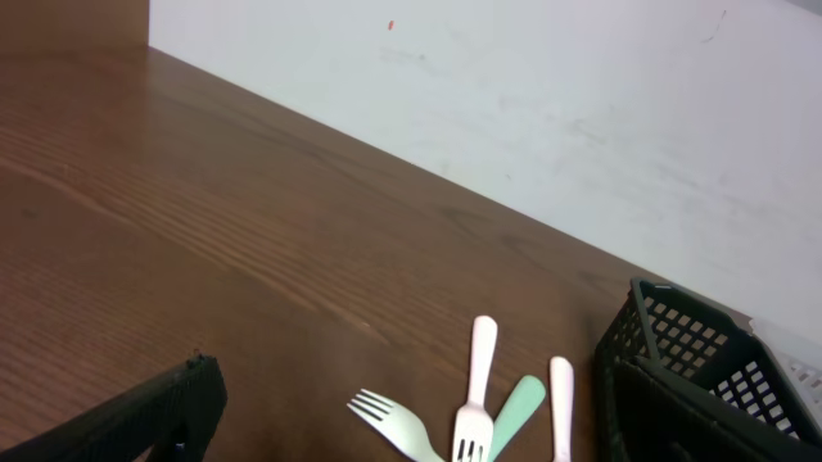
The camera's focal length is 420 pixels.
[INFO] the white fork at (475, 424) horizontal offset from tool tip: right 1.8 inches
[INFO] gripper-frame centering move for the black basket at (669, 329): right 9.2 inches; down 6.9 inches
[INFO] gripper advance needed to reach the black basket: 9.1 inches
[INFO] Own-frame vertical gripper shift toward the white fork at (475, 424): down
